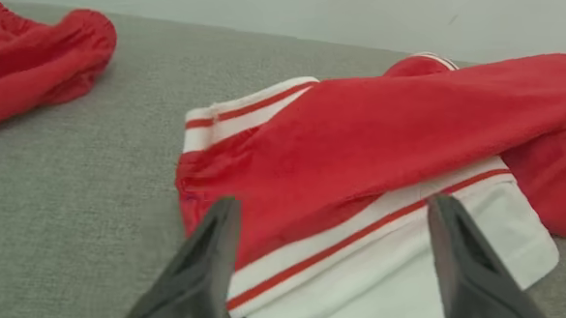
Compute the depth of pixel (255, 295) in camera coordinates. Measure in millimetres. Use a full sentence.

Measured from the camera, pixel (255, 295) is 173 mm away.

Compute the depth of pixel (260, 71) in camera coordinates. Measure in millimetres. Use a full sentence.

Measured from the camera, pixel (260, 71) is 350 mm away.

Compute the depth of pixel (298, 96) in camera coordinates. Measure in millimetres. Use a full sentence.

Measured from the camera, pixel (298, 96) is 222 mm away.

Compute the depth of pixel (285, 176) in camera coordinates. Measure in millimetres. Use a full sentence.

Measured from the camera, pixel (285, 176) is 203 mm away.

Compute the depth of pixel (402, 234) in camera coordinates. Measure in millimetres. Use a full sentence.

Measured from the camera, pixel (402, 234) is 206 mm away.

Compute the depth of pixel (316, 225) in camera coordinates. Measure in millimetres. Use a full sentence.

Measured from the camera, pixel (316, 225) is 186 mm away.

